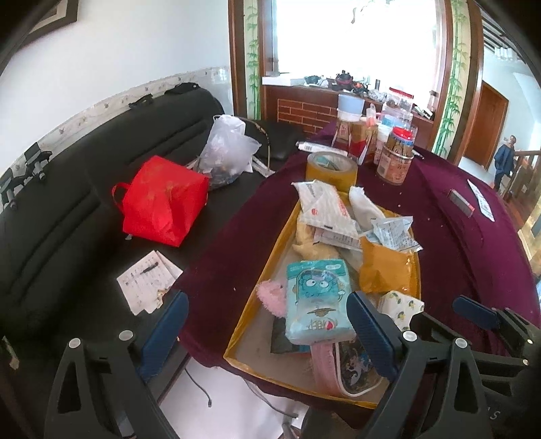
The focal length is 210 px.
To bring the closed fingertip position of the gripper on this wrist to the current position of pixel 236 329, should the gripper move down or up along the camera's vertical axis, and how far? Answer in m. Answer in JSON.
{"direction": "down", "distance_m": 0.052}

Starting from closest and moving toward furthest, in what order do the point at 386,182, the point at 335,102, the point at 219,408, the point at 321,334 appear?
the point at 321,334 < the point at 386,182 < the point at 219,408 < the point at 335,102

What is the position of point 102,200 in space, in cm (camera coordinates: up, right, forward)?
(13.8, -69.7, 66.8)

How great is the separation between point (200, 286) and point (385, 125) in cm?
61.3

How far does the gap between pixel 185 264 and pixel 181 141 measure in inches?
29.23

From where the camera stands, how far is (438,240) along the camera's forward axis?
1.013 feet

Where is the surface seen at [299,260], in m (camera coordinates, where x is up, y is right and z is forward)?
(-0.035, 0.041, 0.262)

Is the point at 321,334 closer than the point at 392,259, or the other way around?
the point at 321,334

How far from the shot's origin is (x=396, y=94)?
15.99 inches

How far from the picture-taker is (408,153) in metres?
0.376

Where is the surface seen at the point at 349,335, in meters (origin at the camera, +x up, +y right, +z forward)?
(-0.076, 0.061, 0.132)

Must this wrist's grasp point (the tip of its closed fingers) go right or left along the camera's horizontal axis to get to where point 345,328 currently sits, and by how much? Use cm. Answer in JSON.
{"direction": "right", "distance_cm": 5.6}

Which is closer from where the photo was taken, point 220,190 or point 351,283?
point 351,283

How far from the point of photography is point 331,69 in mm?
1065

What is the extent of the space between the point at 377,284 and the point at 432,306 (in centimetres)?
14.9

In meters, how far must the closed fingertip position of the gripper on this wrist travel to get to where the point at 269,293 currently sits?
0.063

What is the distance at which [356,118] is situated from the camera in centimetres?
44.7

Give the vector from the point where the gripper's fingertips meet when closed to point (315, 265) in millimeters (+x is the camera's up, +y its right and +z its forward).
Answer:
(5, 43, 51)

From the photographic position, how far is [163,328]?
0.074 meters

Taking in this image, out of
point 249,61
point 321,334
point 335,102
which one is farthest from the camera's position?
point 249,61

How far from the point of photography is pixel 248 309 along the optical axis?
0.187 metres

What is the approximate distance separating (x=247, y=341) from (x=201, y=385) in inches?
31.93

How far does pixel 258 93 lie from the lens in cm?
134.2

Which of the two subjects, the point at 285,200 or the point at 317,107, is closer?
the point at 285,200

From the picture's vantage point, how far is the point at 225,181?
957 millimetres

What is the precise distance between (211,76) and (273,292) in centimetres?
177.4

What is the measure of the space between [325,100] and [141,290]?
1402 mm
